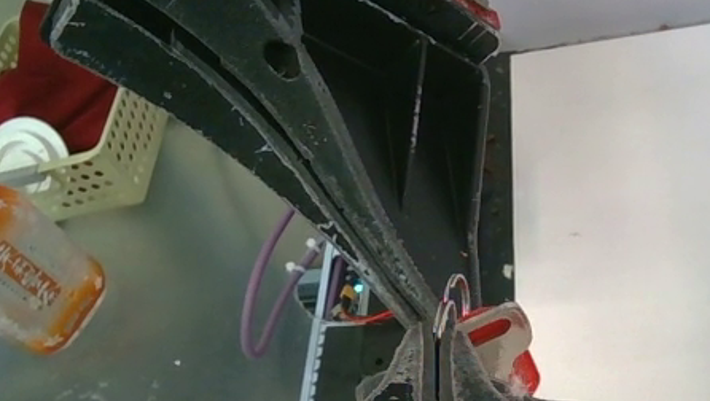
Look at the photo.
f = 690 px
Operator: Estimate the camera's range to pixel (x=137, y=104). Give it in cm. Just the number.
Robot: 75.0
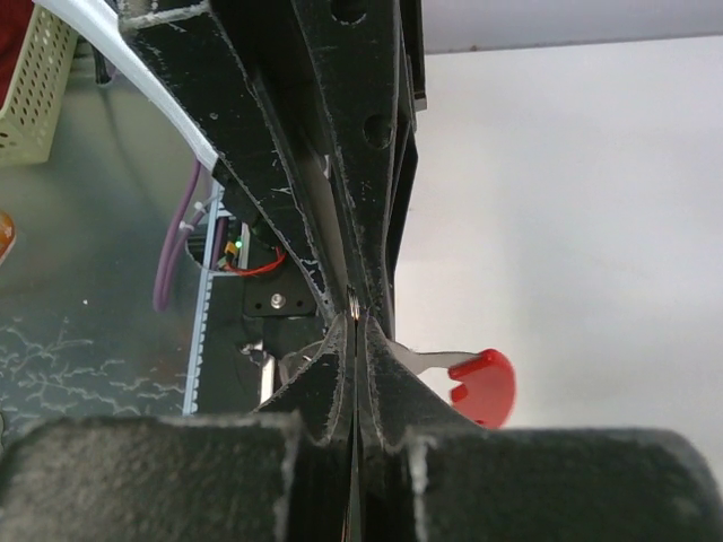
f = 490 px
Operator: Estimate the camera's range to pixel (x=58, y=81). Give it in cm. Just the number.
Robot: 60.9
